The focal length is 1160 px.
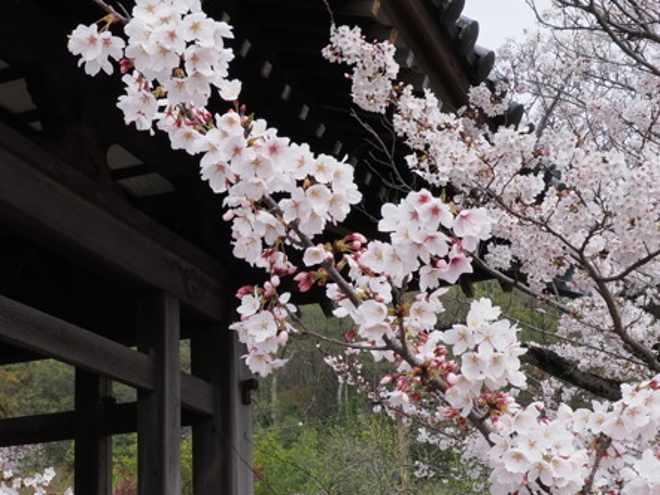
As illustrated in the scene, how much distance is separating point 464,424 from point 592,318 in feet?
12.4

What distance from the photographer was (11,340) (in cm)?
406

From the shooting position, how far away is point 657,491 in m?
1.64

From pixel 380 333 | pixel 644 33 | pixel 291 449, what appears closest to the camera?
pixel 380 333

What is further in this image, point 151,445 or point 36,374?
point 36,374

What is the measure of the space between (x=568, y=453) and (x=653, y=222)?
3.05 meters

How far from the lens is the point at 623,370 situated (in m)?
6.43

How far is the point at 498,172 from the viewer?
4835 mm

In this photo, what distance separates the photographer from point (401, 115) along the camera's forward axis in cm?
452

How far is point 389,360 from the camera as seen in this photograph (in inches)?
80.6

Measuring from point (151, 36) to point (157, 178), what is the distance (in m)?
3.75

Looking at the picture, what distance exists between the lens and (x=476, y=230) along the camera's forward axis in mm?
2001

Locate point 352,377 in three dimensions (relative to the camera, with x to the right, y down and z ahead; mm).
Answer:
(99, 591, 5245)

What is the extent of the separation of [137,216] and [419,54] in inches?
50.5

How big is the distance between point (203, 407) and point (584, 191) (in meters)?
1.94

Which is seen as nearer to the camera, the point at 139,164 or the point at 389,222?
the point at 389,222

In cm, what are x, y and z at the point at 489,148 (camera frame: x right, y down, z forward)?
(63, -39, 475)

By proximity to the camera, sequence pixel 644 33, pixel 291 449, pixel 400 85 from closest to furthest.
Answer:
pixel 400 85, pixel 644 33, pixel 291 449

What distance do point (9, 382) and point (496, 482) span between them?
671 inches

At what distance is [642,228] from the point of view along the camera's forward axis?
4.59 metres

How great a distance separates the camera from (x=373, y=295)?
183 cm

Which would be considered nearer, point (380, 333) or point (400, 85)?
point (380, 333)

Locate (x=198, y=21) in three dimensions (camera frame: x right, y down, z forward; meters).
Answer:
(-0.21, -0.36, 1.89)
